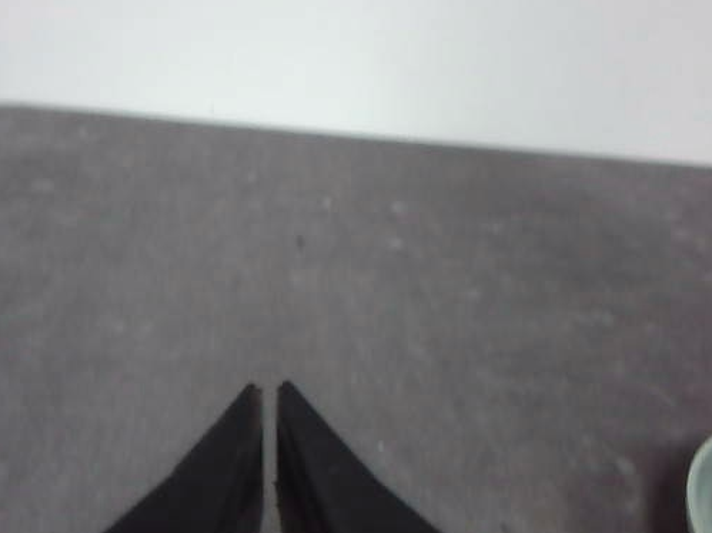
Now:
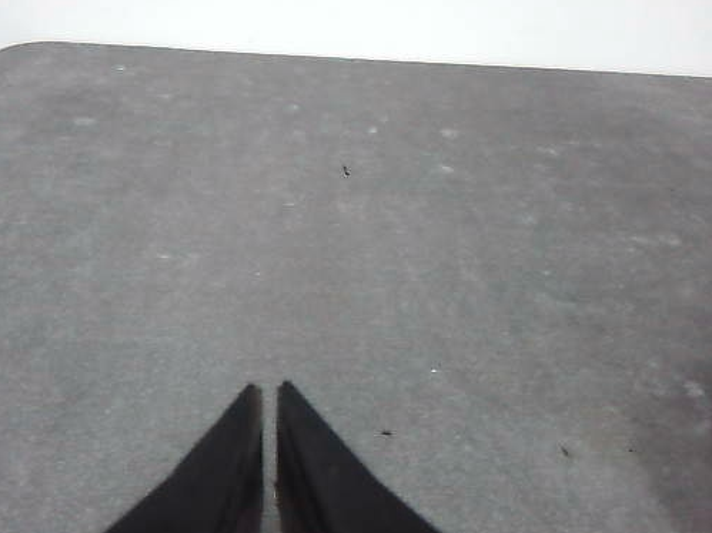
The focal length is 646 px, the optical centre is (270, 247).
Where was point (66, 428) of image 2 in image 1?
[9, 507]
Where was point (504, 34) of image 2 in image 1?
[450, 114]
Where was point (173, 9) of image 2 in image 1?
[136, 78]
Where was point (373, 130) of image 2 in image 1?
[327, 202]
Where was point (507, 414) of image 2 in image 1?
[449, 491]
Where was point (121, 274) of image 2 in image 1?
[74, 344]
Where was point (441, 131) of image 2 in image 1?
[392, 205]
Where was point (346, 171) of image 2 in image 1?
[300, 243]
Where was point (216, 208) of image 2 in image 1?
[171, 277]
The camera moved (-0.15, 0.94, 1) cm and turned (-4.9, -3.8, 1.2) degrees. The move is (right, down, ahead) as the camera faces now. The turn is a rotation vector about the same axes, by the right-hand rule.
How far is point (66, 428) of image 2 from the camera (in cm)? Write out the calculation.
Match in image 1: (9, 507)
Lens distortion: small
Without the rotation = (9, 507) rotated by (4.9, 3.8, -1.2) degrees = (69, 444)
Disparity in y = 444 - 428 = 16 px
Pixels from centre = 444 - 247 = 197 px
Depth = (focal length * move down - pixels from centre * move ahead) / disparity = (646 * 0.94 - 197 * 1) / 16 = (607.24 - 197) / 16 = 410.24 / 16 = 25.6 cm
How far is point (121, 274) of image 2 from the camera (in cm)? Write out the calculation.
Match in image 1: (74, 344)
Lens distortion: small
Without the rotation = (74, 344) rotated by (4.9, 3.8, -1.2) degrees = (123, 290)
Disparity in y = 290 - 274 = 16 px
Pixels from centre = 290 - 247 = 43 px
Depth = (focal length * move down - pixels from centre * move ahead) / disparity = (646 * 0.94 - 43 * 1) / 16 = (607.24 - 43) / 16 = 564.24 / 16 = 35.3 cm
